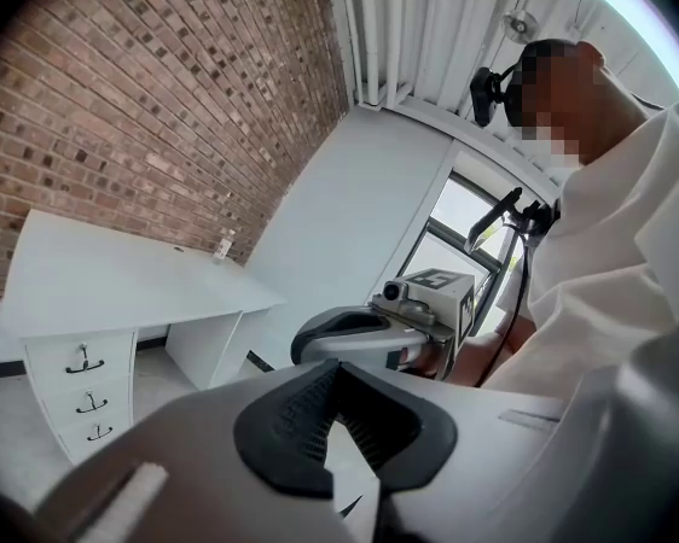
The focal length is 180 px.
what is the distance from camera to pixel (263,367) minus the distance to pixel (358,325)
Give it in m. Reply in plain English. The gap is 1.2 meters.
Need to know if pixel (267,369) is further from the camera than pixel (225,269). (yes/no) yes
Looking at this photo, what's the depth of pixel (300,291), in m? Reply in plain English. 1.5 meters from the camera.
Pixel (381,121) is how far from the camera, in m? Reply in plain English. 1.5 meters.
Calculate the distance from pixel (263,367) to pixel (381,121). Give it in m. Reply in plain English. I get 2.6 meters.
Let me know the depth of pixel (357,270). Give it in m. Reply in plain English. It's about 1.4 meters away.
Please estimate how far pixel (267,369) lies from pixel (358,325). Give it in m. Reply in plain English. 1.6 meters
